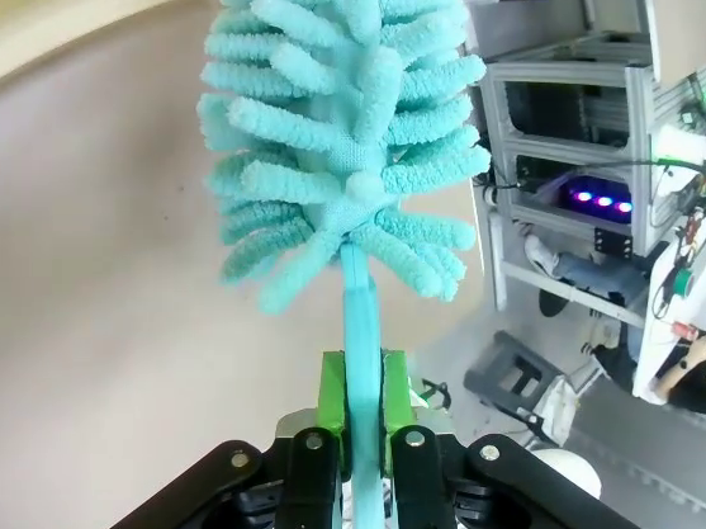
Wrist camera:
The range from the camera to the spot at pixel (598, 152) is 1.271 metres.
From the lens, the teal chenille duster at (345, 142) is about 0.107 metres away.
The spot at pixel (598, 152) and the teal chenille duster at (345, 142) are 1.433 metres apart.
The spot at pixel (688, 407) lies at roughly 1.588 metres from the camera.
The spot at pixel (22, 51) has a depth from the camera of 0.134 metres.
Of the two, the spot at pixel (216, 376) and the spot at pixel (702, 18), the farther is the spot at pixel (702, 18).
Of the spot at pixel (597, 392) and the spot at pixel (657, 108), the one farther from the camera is the spot at pixel (597, 392).
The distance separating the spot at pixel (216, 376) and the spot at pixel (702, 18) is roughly 1.696 metres.
